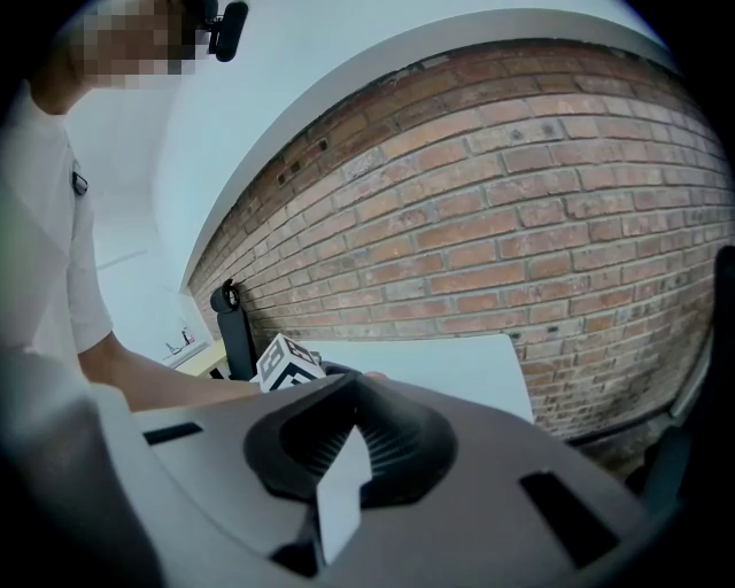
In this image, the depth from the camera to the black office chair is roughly 759 millimetres.
